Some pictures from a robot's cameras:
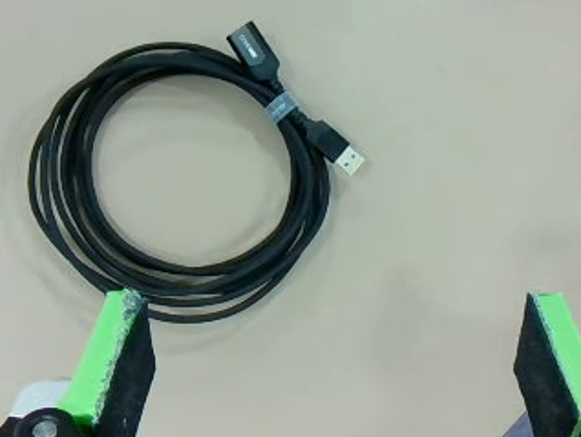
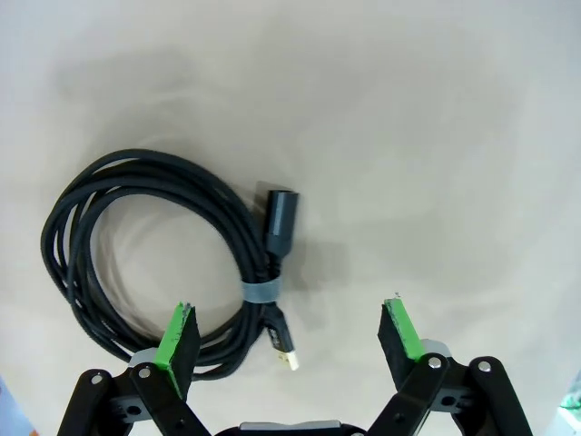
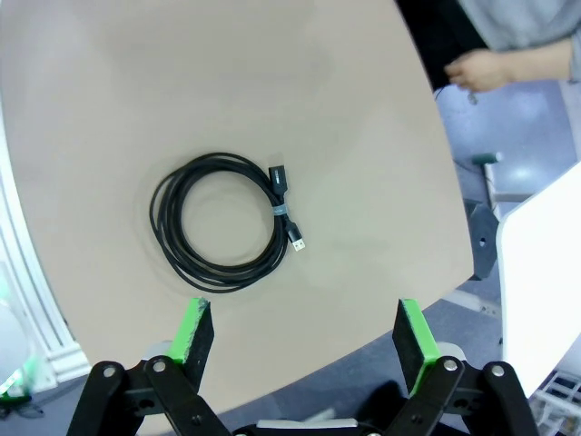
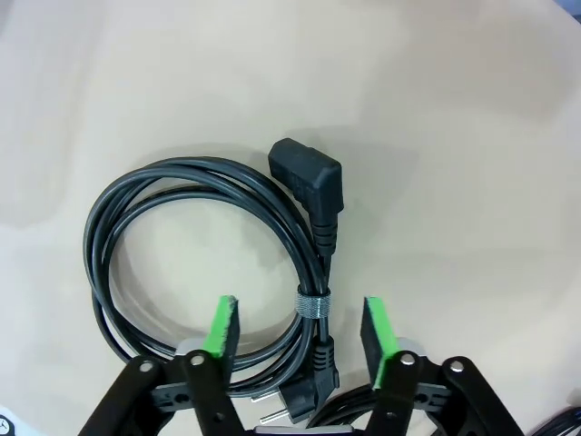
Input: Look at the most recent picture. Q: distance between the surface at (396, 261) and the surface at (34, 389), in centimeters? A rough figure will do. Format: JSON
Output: {"result_cm": 40}
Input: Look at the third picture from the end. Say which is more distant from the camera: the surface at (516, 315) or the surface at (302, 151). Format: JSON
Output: {"result": "surface at (516, 315)"}
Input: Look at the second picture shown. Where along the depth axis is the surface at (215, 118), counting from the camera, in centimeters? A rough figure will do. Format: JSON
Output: {"result_cm": 15}
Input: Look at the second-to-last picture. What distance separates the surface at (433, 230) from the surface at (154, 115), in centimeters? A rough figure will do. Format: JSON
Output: {"result_cm": 42}
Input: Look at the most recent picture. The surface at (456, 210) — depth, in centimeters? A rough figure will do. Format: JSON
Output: {"result_cm": 17}
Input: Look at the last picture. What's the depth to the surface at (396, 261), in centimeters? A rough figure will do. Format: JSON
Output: {"result_cm": 18}
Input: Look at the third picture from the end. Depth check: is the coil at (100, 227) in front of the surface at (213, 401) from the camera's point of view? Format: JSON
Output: {"result": true}
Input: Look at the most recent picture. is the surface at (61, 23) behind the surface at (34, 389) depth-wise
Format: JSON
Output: {"result": false}
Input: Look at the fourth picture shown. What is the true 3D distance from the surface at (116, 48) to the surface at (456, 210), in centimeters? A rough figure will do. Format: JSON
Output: {"result_cm": 22}
